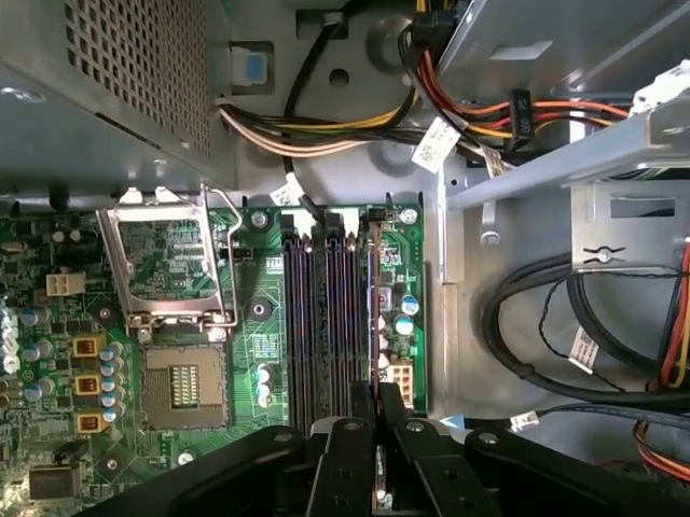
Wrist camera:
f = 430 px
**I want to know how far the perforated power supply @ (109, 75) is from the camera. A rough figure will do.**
10 centimeters

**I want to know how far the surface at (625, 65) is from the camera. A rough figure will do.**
16 centimeters

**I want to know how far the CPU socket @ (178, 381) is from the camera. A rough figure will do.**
21 centimeters

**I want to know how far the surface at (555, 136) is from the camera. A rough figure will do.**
21 centimeters

